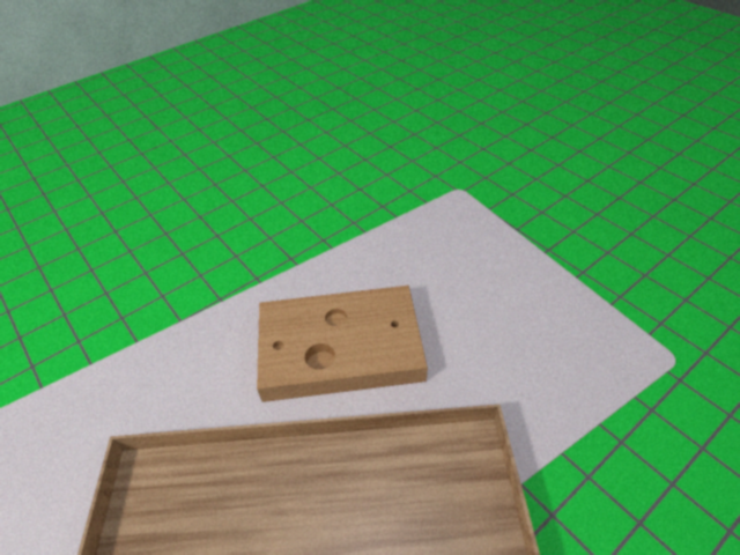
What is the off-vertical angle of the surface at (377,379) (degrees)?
roughly 1°

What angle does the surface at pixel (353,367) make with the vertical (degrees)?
roughly 90°

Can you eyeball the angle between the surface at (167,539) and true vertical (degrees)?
roughly 90°

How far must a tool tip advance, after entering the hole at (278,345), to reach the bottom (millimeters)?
roughly 5 millimeters

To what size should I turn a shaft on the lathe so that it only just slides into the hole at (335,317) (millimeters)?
roughly 15 millimeters

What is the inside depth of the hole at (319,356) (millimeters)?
roughly 10 millimeters

